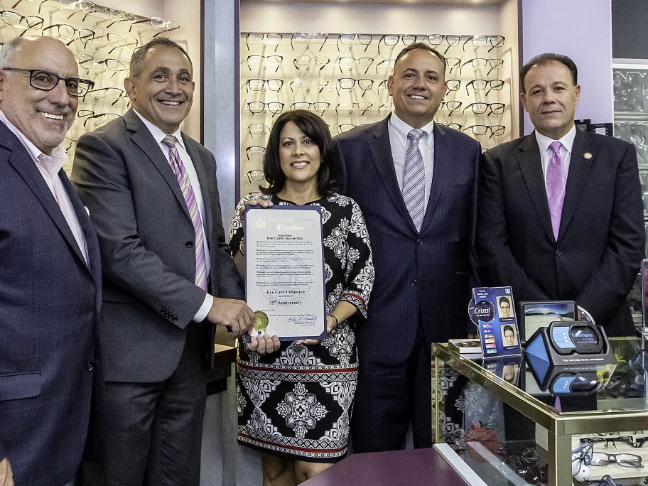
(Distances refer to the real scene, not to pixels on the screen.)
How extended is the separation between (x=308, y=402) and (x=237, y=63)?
7.80ft

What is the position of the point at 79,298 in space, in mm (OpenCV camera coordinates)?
(-706, 162, 1829)

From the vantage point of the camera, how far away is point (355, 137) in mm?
3091

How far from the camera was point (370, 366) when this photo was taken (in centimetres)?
289

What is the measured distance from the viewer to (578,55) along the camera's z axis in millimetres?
4828

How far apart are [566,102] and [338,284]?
130 cm

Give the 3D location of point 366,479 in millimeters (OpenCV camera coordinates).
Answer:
(112, 623, 1691)

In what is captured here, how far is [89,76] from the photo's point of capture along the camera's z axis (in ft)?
13.7

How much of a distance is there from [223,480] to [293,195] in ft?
5.18

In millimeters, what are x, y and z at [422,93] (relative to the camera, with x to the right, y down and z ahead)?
(461, -702, 3029)

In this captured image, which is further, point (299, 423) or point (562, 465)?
point (299, 423)

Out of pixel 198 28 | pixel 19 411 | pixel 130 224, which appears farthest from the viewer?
pixel 198 28

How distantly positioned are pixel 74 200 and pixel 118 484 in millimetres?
1110

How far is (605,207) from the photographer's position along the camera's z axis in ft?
9.24

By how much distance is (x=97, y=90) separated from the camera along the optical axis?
13.9 feet

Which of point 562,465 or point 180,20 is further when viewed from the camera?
point 180,20

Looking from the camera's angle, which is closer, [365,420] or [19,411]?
[19,411]

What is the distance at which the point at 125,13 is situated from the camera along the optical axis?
4.32 meters

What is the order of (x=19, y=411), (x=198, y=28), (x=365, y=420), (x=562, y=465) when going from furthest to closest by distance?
(x=198, y=28) → (x=365, y=420) → (x=19, y=411) → (x=562, y=465)

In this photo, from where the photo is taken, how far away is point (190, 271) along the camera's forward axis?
2.49 meters

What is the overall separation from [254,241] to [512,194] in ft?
3.93

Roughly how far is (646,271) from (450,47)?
3.48m

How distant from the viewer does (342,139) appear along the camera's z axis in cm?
311
